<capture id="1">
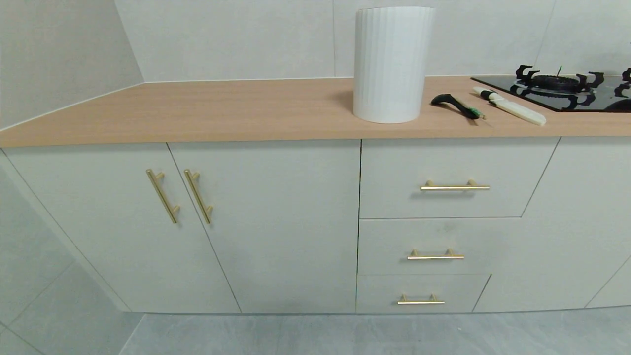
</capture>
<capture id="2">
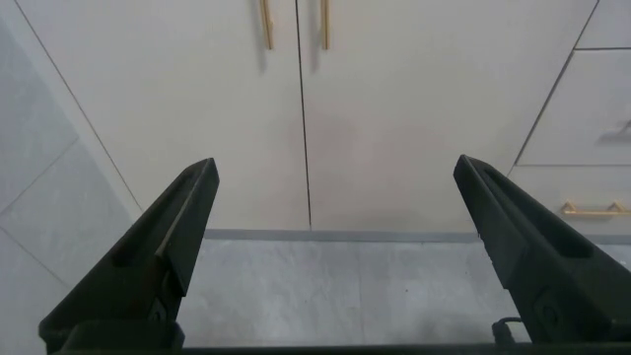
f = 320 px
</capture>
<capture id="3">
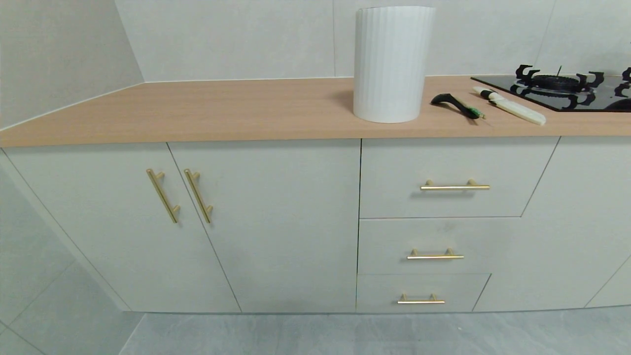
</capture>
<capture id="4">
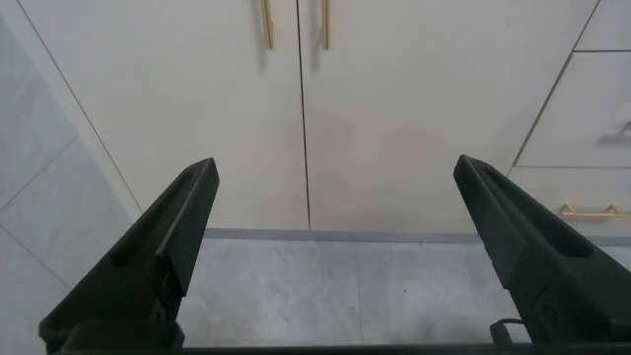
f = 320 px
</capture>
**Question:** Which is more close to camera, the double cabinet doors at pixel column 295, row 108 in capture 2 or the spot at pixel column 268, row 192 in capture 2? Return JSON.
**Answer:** {"value": "double cabinet doors at pixel column 295, row 108 in capture 2"}

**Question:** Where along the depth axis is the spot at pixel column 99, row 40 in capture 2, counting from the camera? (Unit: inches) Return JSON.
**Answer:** {"value_in": 19.3}

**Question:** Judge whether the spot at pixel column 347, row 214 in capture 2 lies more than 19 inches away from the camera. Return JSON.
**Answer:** {"value": true}

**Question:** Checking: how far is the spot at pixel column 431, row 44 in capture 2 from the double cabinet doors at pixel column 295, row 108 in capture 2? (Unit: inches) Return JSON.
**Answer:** {"value_in": 9.5}

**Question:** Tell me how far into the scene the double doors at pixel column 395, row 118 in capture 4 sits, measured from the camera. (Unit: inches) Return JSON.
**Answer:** {"value_in": 22.4}

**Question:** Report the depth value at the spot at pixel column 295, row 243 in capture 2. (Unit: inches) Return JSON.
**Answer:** {"value_in": 35.2}

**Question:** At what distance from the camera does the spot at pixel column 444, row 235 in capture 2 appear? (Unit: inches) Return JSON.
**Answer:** {"value_in": 33.1}

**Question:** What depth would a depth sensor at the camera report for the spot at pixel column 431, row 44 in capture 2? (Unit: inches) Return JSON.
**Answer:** {"value_in": 18.8}

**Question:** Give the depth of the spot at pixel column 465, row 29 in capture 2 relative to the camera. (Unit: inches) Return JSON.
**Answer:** {"value_in": 18.1}

